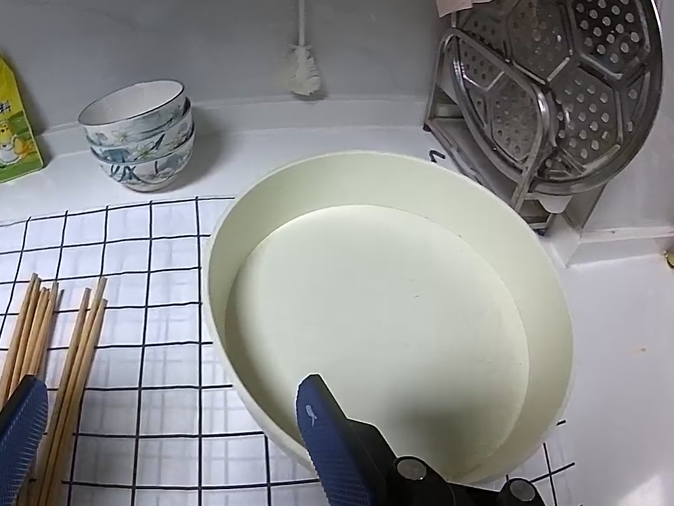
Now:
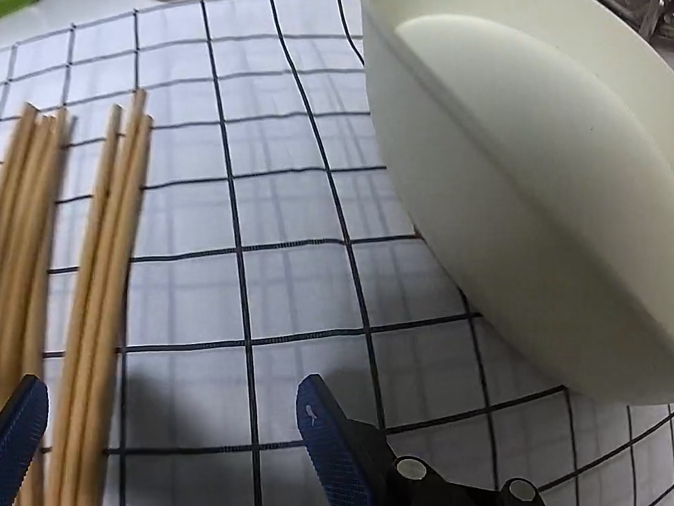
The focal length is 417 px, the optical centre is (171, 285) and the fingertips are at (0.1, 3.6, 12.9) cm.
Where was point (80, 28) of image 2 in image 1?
[70, 215]
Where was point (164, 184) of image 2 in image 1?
[107, 346]
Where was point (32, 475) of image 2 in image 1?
[26, 494]
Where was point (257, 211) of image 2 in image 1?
[153, 367]
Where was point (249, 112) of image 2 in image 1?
[163, 301]
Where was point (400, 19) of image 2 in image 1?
[280, 223]
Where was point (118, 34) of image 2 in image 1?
[94, 225]
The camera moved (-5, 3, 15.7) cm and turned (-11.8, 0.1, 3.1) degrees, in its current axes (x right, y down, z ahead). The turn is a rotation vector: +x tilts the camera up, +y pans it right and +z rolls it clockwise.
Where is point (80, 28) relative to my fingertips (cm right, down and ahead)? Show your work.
In image 1: (70, 215)
Lens distortion: too large to triangulate
Estimated depth ≈ 25.2 cm
Right of the camera ≈ -6.6 cm
Down from the camera ≈ -18.4 cm
From the fingertips = (right, down, depth) - fingertips = (-6.6, -18.4, 25.2) - (0.1, 3.6, 12.9) = (-6.7, -22.0, 12.3) cm
Is that point where the fingertips would close? no
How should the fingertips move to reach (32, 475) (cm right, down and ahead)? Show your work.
In image 1: (26, 494)
Lens distortion: too large to triangulate
Estimated depth ≈ 14.1 cm
Right of the camera ≈ -5.3 cm
Down from the camera ≈ 7.2 cm
From the fingertips = (right, down, depth) - fingertips = (-5.3, 7.2, 14.1) - (0.1, 3.6, 12.9) = (-5.4, 3.6, 1.2) cm
Is that point where the fingertips would close? no
